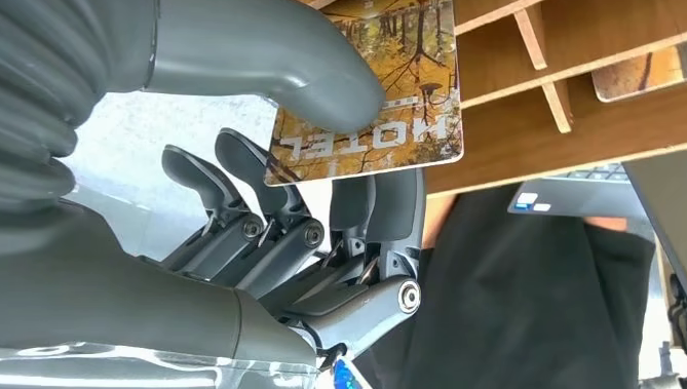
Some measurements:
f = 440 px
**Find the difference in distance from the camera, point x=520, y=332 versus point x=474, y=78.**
46.9 cm

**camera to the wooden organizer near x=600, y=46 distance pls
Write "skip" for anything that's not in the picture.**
11.9 cm

